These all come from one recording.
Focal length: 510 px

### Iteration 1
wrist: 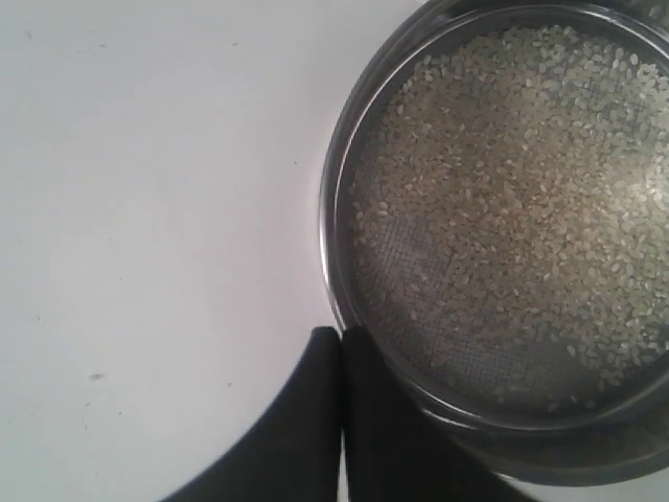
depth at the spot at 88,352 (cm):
24.2
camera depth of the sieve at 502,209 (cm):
23.0
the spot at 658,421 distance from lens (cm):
22.9

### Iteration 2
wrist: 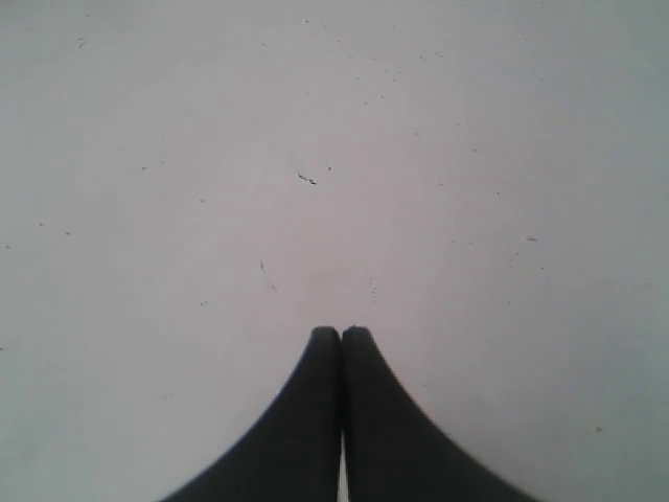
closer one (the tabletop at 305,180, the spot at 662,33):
tabletop at 305,180
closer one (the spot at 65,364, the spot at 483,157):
spot at 65,364
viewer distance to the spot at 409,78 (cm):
39.1
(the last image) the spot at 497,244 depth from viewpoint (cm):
28.2
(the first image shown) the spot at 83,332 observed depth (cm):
24.1
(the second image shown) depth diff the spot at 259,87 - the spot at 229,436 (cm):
17.1
